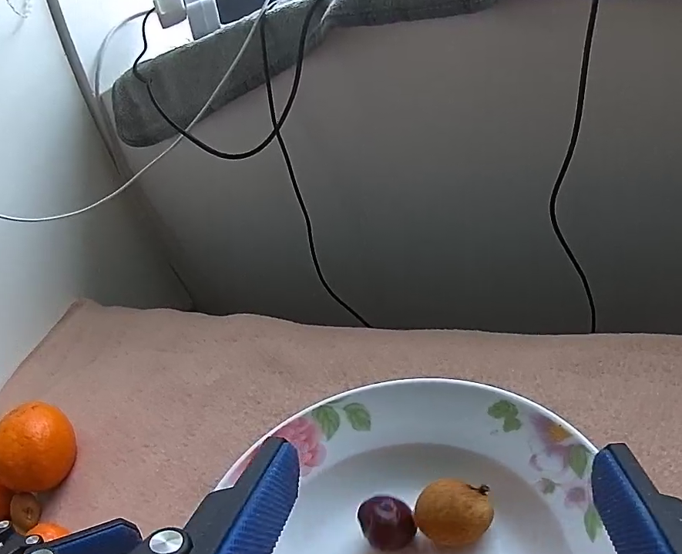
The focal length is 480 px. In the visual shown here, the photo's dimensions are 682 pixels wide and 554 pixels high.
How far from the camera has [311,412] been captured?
0.209 metres

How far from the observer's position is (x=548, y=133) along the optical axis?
29.5cm

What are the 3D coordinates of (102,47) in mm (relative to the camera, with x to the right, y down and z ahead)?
(-302, -278, 477)

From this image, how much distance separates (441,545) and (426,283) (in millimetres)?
280

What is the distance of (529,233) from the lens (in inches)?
13.65

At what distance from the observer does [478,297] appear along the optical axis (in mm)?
408

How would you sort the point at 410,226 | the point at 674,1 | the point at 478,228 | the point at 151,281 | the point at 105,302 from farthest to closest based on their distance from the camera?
1. the point at 151,281
2. the point at 105,302
3. the point at 410,226
4. the point at 478,228
5. the point at 674,1

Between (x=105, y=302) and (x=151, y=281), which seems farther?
(x=151, y=281)

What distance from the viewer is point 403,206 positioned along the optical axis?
1.254 ft

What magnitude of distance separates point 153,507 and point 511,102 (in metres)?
0.339

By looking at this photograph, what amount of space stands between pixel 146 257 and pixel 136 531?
1.548 ft

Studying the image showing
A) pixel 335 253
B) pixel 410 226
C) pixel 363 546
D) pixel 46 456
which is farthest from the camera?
pixel 335 253

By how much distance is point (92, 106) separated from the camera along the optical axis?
1.599ft

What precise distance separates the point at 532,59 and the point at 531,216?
0.121 meters

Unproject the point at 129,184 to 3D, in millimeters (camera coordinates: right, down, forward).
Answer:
(-268, -118, 547)

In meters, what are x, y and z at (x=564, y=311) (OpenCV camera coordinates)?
(0.191, 0.028, 0.376)

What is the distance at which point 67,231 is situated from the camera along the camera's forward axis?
1.584 feet

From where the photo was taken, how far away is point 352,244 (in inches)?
16.99

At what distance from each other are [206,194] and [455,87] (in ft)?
0.935

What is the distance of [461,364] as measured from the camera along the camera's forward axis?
9.47 inches

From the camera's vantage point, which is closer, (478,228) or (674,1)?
(674,1)

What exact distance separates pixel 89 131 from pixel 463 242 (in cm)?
45.0

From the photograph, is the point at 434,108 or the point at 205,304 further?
the point at 205,304
